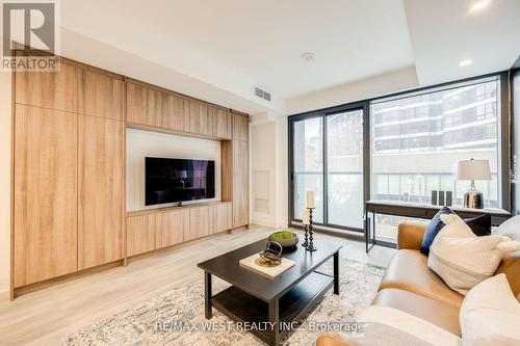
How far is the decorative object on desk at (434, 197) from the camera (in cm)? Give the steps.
Edge pixels: (434, 190), (434, 205)
Real size ≈ 20.4 cm
Apparent size = 205 − 190 = 15 px
Focal length ≈ 220 px
Depth = focal length × real size / apparent size = 220 × 20.4 / 15 = 299.2 cm
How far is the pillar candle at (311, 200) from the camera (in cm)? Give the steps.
Edge pixels: (310, 190), (310, 208)
Real size ≈ 17.6 cm
Apparent size = 208 − 190 = 18 px
Depth = focal length × real size / apparent size = 220 × 17.6 / 18 = 215.1 cm
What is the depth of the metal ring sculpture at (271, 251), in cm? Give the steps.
Edge pixels: (270, 240), (270, 266)
Real size ≈ 21.2 cm
Apparent size = 266 − 240 = 26 px
Depth = focal length × real size / apparent size = 220 × 21.2 / 26 = 179.4 cm
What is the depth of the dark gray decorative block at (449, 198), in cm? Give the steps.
Edge pixels: (449, 190), (449, 206)
Real size ≈ 20.4 cm
Apparent size = 206 − 190 = 16 px
Depth = focal length × real size / apparent size = 220 × 20.4 / 16 = 280.5 cm
